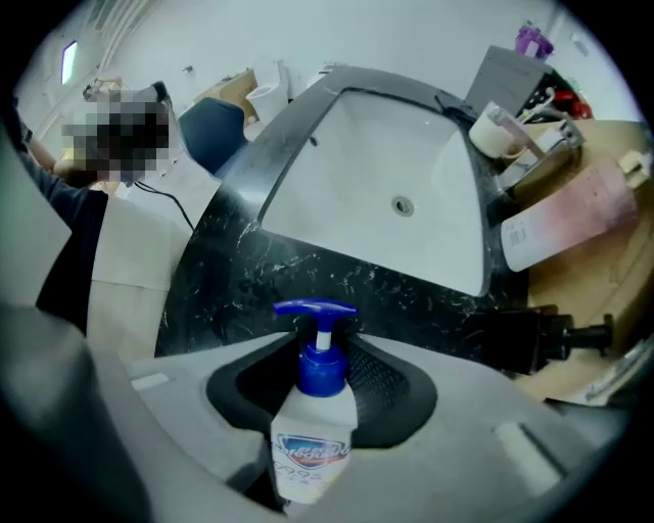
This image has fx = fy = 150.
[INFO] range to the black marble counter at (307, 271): 14.8 centimeters
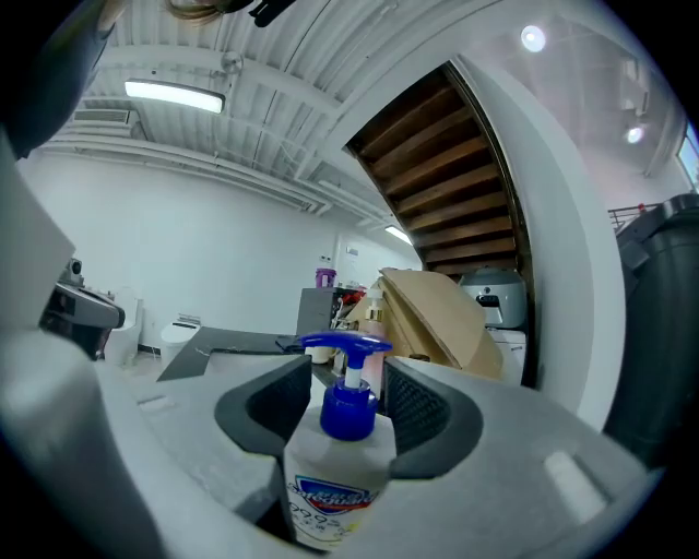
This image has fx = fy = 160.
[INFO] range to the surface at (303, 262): 251.7 centimeters
